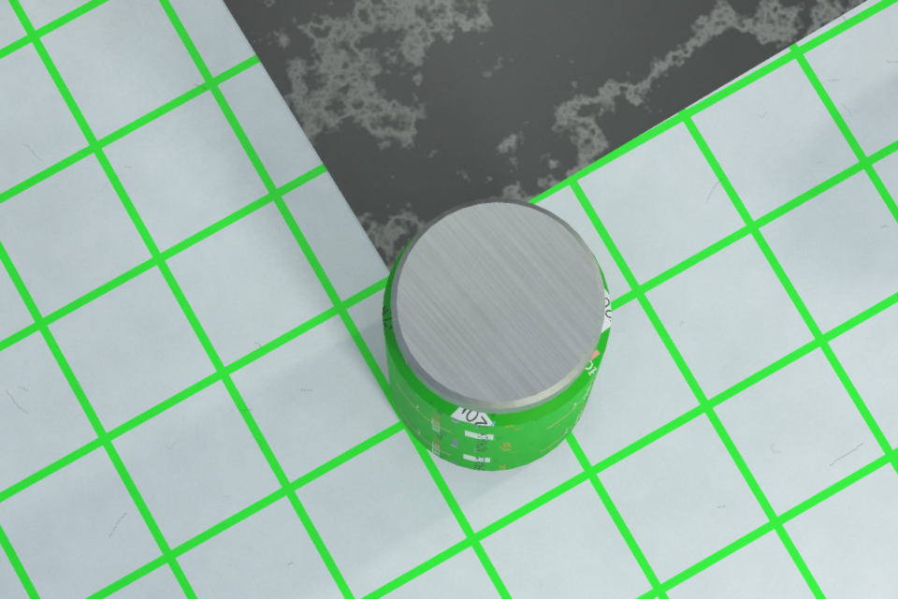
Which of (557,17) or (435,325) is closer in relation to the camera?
(435,325)

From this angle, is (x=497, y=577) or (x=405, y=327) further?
(x=497, y=577)

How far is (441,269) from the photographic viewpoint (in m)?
0.863

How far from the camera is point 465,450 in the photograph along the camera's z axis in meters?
0.940

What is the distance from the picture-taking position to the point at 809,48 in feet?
3.352

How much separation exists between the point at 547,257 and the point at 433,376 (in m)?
0.054

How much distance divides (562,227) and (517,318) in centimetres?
3.4

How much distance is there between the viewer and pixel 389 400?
99.5 cm

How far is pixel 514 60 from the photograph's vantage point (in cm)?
102.0

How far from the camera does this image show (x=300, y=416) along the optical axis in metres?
0.993

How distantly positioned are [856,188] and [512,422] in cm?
21.0

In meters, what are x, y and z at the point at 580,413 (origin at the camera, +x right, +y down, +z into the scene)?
(0.048, 0.041, 0.963)

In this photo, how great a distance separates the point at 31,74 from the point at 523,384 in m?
0.271

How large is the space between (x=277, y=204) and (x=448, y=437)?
0.448 ft

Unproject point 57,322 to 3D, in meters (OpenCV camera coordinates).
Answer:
(-0.147, 0.009, 1.000)

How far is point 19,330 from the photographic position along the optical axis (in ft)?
3.278

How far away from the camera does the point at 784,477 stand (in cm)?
98.9

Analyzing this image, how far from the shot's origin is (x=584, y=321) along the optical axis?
0.859 metres

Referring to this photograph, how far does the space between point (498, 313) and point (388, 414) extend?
144mm

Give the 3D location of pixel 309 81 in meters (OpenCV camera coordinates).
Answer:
(-0.054, -0.083, 1.018)
